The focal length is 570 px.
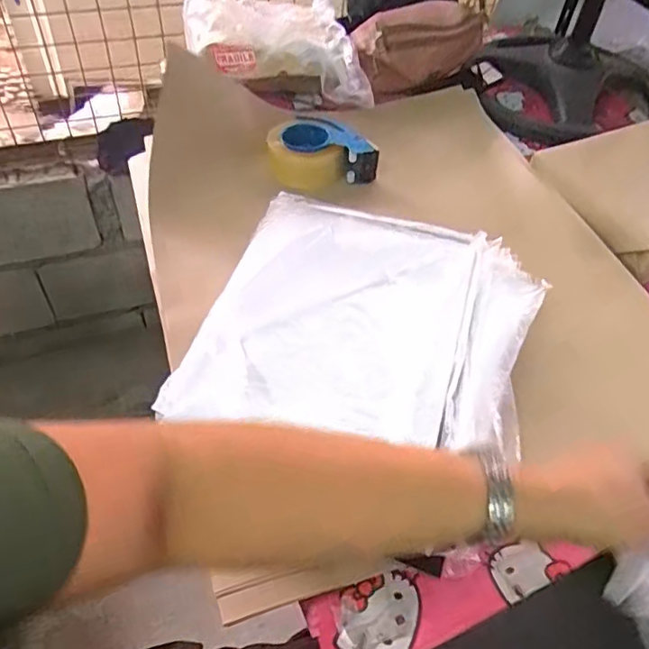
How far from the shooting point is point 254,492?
31.1cm

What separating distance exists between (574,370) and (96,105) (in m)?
2.22

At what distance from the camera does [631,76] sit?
3.686ft

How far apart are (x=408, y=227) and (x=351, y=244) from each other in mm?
108

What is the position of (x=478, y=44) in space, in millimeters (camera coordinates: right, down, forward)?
(285, -520, 1065)

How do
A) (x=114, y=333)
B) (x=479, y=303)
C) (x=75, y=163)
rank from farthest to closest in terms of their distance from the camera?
(x=114, y=333) → (x=75, y=163) → (x=479, y=303)

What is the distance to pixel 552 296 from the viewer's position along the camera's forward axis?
30.54 inches

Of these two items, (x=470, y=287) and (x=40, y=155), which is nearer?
(x=470, y=287)

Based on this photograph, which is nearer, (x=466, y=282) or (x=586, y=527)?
(x=586, y=527)

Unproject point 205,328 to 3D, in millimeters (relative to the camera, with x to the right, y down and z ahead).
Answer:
(-126, 4, 608)

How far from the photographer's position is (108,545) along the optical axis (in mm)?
287

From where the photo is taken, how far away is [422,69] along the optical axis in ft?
3.43

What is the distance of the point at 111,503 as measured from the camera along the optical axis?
286 mm

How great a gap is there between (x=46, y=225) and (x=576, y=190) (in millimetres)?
1087

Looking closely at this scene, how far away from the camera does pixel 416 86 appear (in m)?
1.08

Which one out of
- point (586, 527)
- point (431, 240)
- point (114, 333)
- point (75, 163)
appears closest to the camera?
point (586, 527)

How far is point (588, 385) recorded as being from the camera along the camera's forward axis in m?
0.69

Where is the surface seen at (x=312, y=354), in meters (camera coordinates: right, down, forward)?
(-0.013, 0.033, 0.625)

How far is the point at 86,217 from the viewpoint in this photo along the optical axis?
129.9cm

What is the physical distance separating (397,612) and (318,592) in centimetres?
7.2

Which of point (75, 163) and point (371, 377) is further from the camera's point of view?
point (75, 163)

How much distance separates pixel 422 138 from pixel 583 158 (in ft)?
0.88

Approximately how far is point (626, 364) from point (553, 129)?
1.677 feet
